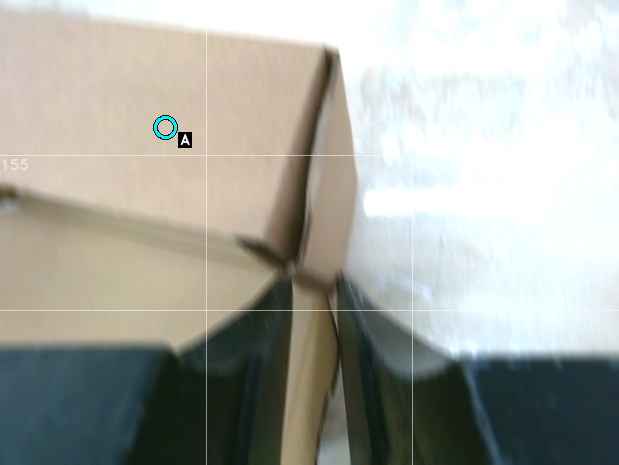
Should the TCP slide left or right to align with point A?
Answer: Left.
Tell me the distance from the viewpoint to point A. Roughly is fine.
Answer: 91 mm.
